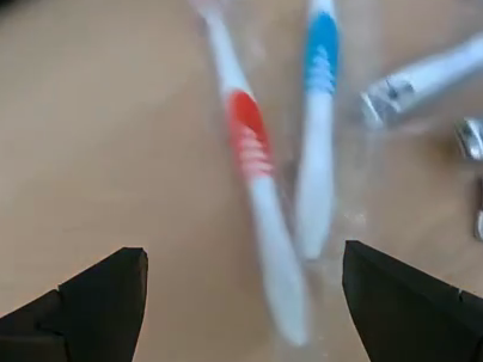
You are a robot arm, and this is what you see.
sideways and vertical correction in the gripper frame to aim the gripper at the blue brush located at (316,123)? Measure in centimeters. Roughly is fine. In the end effector's frame, pointing the fingers straight at the blue brush located at (316,123) calls for a shift of 3 cm right and 3 cm up.
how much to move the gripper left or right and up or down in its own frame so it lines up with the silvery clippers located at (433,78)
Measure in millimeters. To center the silvery clippers located at (433,78) on the tool axis, the gripper moves 73 mm right and 45 mm up.
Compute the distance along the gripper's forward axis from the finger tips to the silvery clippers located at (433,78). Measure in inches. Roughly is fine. Around 2 in forward.
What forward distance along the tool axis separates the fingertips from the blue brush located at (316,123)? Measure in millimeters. About 42 mm.
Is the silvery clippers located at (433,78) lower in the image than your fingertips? No.
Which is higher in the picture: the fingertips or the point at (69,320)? In the picture, the fingertips appear higher than the point at (69,320).
